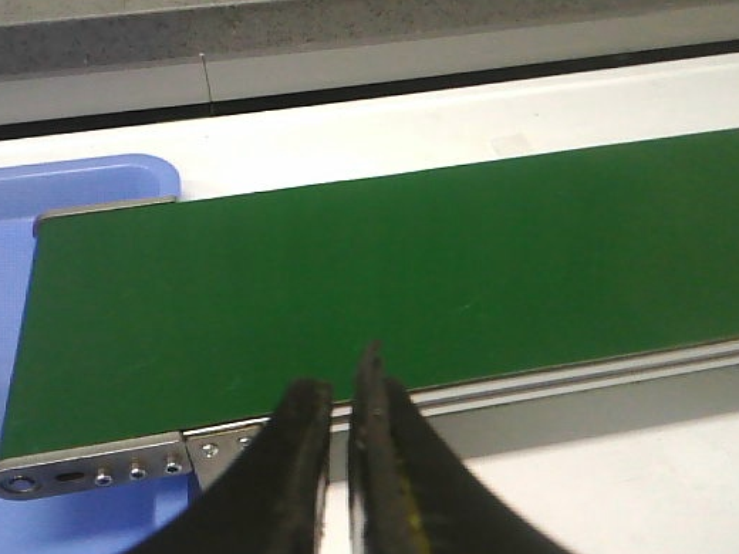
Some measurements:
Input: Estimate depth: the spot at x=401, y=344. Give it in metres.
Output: around 0.328 metres
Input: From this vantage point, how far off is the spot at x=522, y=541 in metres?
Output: around 0.071 metres
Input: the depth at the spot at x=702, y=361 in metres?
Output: around 0.339 metres
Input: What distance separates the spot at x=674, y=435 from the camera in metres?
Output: around 0.373 metres
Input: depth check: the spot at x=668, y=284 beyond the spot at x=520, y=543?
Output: yes
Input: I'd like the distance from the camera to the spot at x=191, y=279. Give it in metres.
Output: around 0.356 metres
